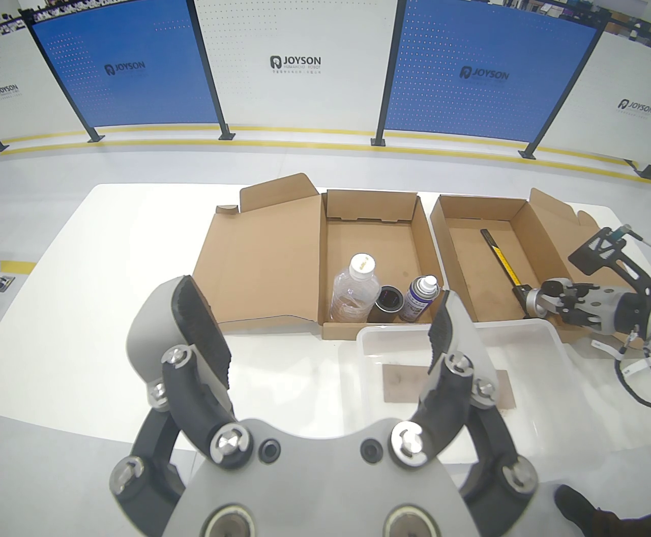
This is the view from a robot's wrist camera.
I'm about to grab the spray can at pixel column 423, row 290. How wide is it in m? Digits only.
0.041

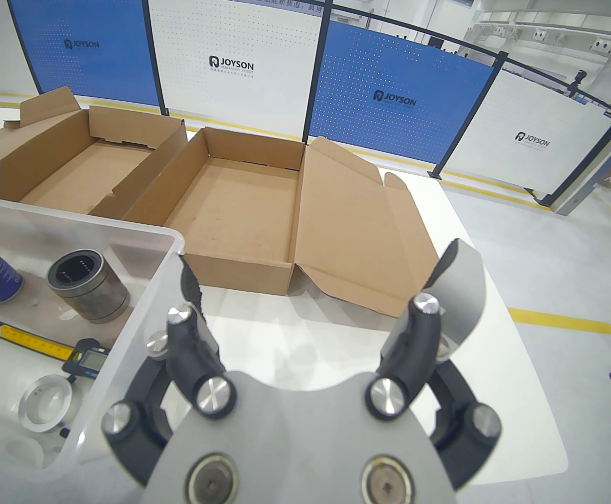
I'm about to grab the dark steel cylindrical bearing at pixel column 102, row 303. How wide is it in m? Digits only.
0.049

